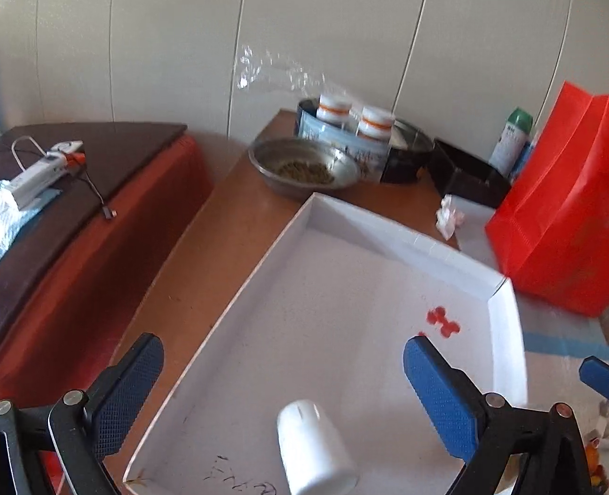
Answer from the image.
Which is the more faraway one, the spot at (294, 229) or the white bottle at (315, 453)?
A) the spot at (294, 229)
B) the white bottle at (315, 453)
A
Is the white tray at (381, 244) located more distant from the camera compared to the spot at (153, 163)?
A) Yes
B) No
B
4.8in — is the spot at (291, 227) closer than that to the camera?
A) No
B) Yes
A
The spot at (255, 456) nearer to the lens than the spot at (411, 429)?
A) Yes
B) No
A
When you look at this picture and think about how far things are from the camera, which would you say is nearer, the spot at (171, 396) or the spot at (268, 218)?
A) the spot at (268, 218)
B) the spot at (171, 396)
B
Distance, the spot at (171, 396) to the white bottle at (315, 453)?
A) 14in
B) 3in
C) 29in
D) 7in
B
